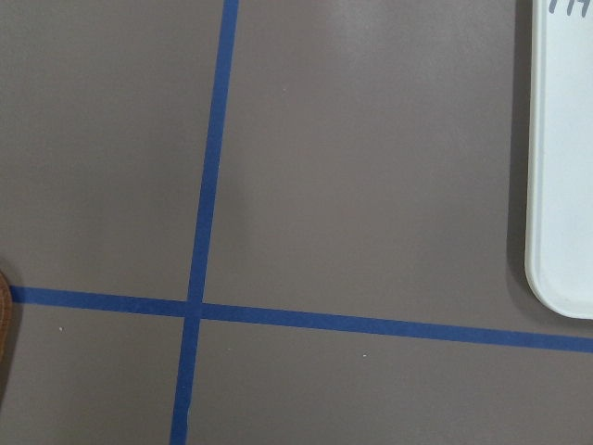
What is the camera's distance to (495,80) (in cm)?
31.0

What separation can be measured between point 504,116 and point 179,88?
0.228 meters

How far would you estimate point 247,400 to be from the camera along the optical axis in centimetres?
27.0

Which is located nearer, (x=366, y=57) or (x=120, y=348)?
(x=120, y=348)

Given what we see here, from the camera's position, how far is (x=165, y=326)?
270 millimetres

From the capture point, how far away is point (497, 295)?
0.293 metres

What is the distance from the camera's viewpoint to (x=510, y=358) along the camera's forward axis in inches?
11.42

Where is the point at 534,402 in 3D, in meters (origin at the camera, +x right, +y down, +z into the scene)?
(0.159, 0.119, 0.289)

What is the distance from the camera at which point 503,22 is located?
0.315m

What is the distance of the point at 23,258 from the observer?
0.266m

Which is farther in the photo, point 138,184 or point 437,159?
point 437,159

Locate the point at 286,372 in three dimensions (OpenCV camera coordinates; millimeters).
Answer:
(-6, 94, 275)

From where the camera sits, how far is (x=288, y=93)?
11.60 inches

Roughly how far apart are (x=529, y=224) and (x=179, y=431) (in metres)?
0.265

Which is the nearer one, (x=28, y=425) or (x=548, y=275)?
(x=28, y=425)

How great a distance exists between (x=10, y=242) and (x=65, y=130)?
78 mm

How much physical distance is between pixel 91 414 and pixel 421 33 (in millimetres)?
334

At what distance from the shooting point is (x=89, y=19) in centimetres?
28.7

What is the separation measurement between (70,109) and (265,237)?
151mm

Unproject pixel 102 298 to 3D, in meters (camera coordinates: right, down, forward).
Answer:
(-0.121, 0.046, 0.268)

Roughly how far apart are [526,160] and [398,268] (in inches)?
4.78
